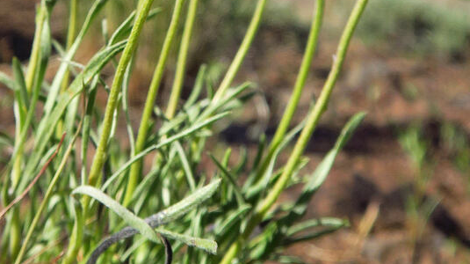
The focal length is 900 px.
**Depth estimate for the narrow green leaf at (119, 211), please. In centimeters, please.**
The depth is 14.2cm.

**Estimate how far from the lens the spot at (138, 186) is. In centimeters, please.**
That's 17.6cm.

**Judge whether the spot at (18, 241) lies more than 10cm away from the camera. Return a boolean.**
true

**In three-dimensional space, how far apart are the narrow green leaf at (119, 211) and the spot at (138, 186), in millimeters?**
approx 34mm

